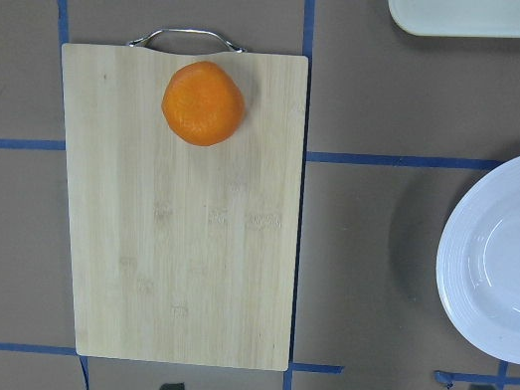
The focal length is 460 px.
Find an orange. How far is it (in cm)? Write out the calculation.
Position in the image: (203, 102)
Edge pixels: (173, 75), (232, 134)
Size in the image = sqrt((232 - 173)^2 + (134 - 75)^2) = 83 px
Real size: about 7.0 cm
Depth = focal length * real size / size in the image = 460 * 7.0 / 83 = 38.8 cm
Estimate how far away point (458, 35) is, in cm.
43.3
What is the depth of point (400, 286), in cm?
50.2
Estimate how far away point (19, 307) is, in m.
0.531
